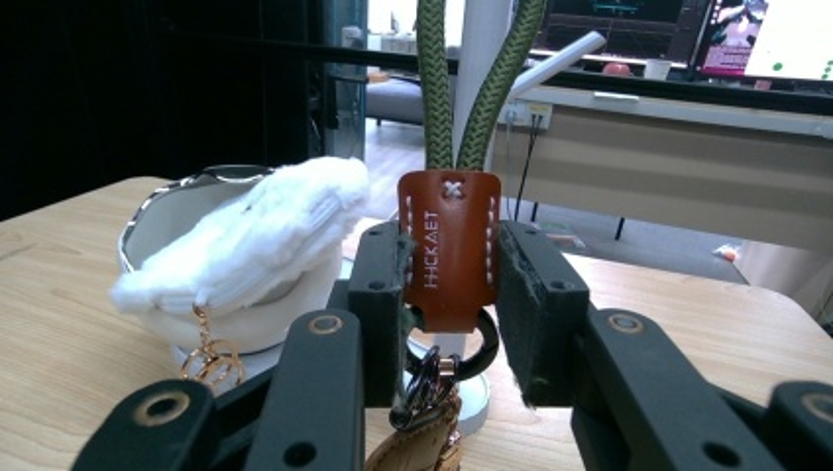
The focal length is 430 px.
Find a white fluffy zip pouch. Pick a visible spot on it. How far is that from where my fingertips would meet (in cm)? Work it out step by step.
Where the fingertips would meet: pixel (449, 260), depth: about 11.2 cm
White fluffy zip pouch: pixel (250, 267), depth: about 20.2 cm
Forward = object depth - fingertip depth = 20.2 - 11.2 = 9.0 cm
Right of the fingertips: about -8.7 cm
Down from the fingertips: about 0.9 cm
Distance = sqrt(forward^2 + right^2 + down^2) = sqrt(9.0^2 + (-8.7)^2 + 0.9^2) = 12.5 cm
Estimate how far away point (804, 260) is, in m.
1.451
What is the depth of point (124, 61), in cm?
110.9
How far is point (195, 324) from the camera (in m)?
0.224
